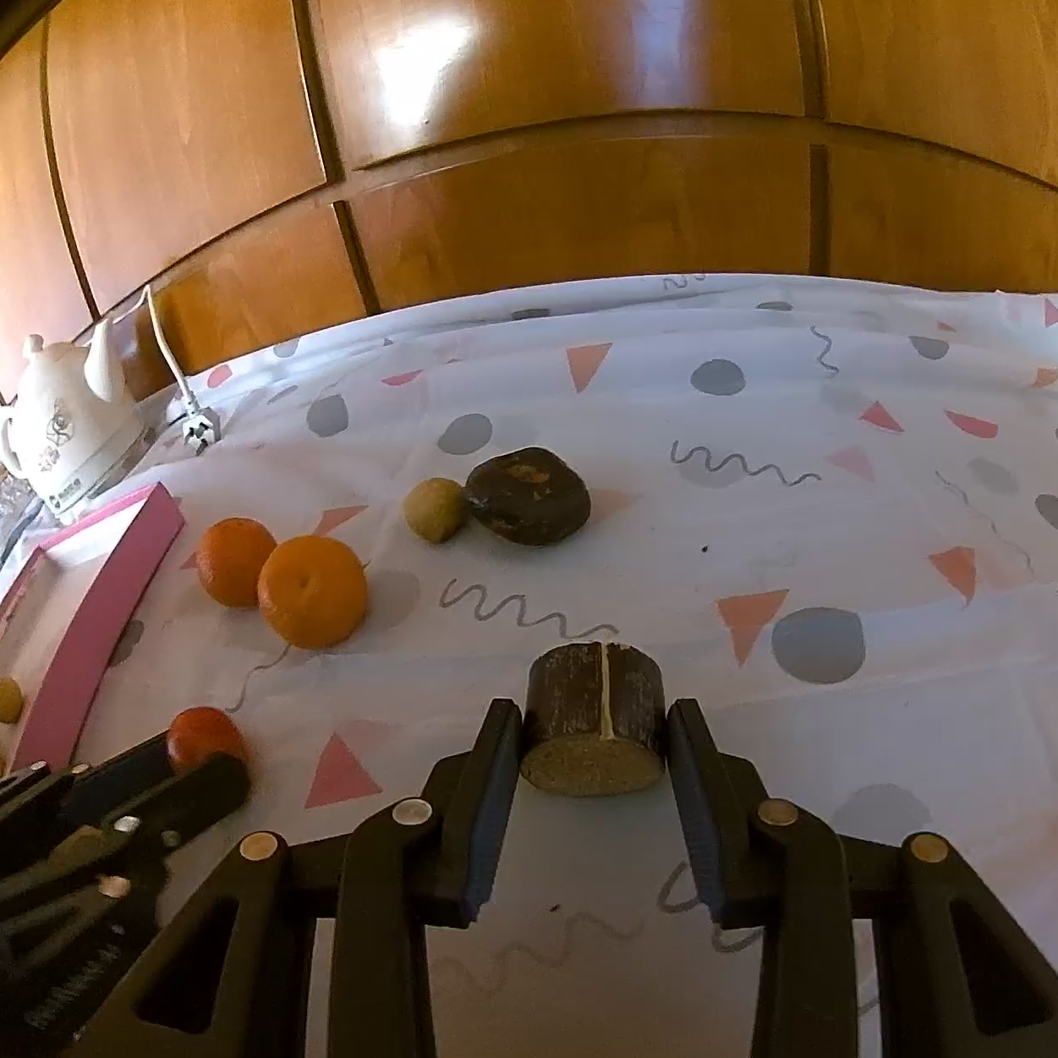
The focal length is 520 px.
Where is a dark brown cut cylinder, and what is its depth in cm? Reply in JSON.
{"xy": [596, 699], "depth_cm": 11.1}
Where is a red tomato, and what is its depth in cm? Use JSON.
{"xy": [202, 730], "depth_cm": 12.4}
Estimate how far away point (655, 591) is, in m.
0.174
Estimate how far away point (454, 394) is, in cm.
27.4
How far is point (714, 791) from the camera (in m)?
0.083
